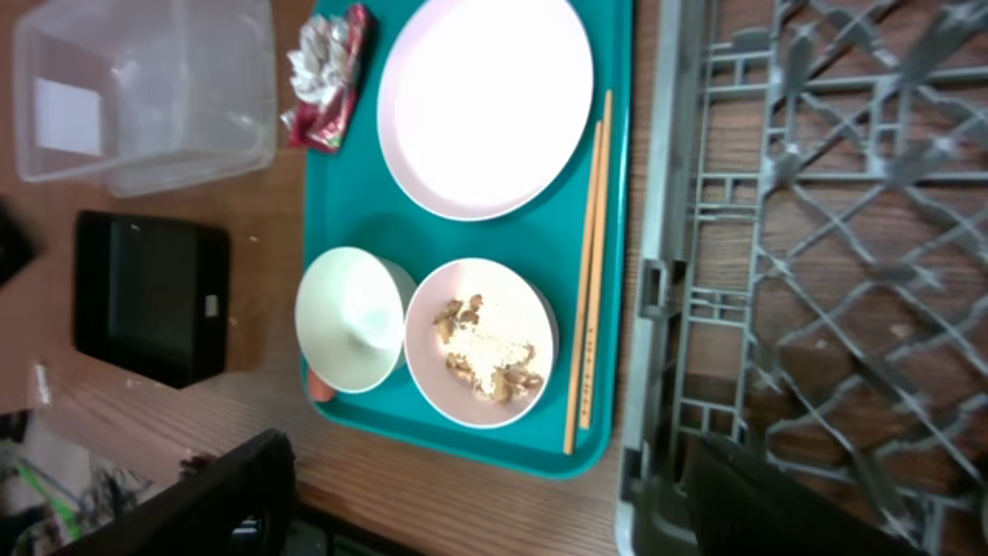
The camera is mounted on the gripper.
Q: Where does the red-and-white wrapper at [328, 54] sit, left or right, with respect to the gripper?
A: Left.
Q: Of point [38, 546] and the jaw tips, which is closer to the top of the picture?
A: The jaw tips.
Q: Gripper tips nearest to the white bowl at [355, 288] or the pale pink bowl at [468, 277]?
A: The pale pink bowl.
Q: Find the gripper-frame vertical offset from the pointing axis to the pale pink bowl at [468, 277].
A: Down by 89 mm.
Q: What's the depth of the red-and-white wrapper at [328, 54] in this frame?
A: 438 mm.
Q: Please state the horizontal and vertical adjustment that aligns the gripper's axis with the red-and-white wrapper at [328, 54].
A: Left by 145 mm / up by 66 mm.
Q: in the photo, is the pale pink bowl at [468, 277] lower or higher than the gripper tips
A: Higher.
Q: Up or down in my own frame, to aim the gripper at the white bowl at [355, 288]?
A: Down.
